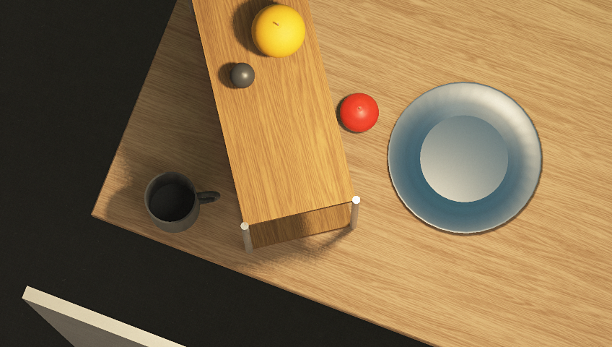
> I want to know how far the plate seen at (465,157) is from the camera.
approximately 3.74 m
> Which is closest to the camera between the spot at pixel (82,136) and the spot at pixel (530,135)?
the spot at pixel (530,135)
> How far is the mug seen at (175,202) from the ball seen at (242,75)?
approximately 0.36 m
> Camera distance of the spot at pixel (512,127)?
approximately 3.74 m
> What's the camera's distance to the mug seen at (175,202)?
approximately 3.73 m
